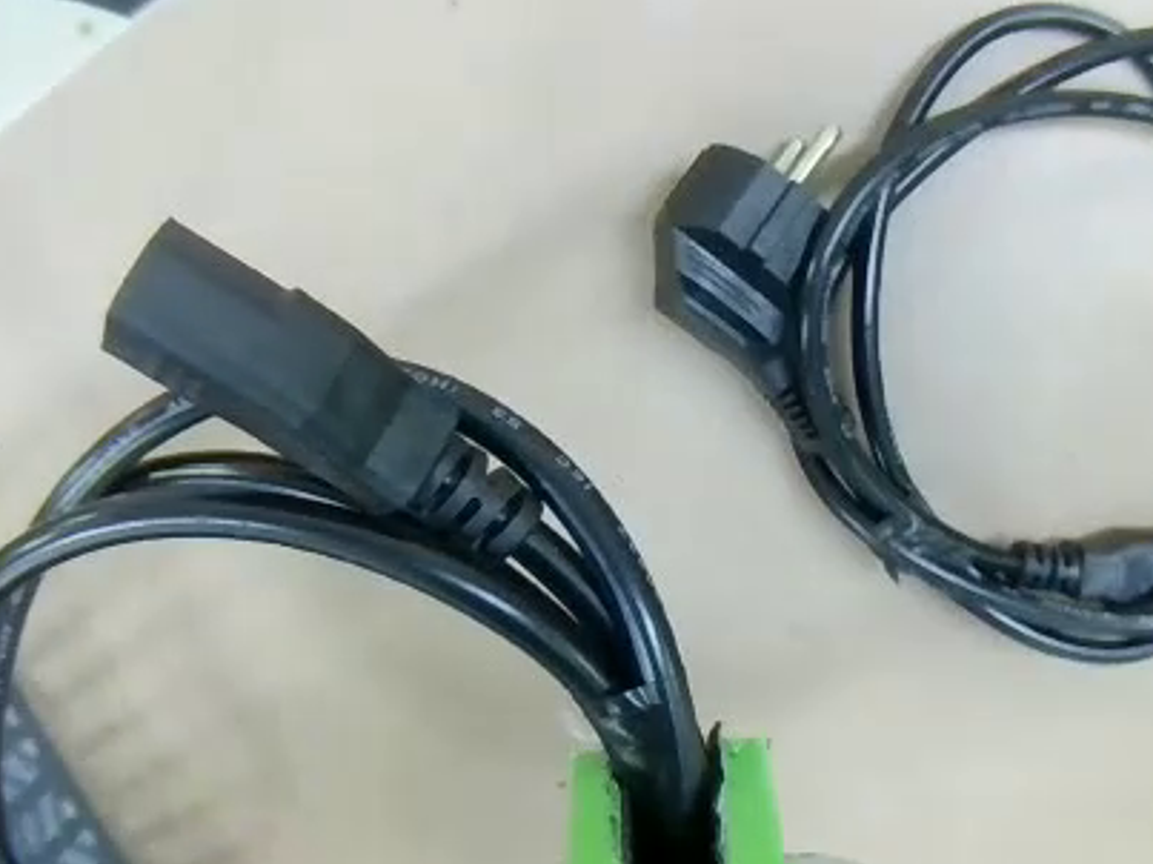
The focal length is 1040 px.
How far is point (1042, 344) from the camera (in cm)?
24.5
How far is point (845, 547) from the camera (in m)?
0.26
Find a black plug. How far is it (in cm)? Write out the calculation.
Pixel: (733, 230)
Opposite edges: (657, 238), (806, 268)
Apparent span = sqrt((806 - 657)^2 + (268 - 238)^2) = 152 px
Real span ≈ 3.1 cm
Depth = focal length * real span / apparent span = 1040 * 3.1 / 152 = 21.2 cm
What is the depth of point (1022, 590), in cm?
24.4
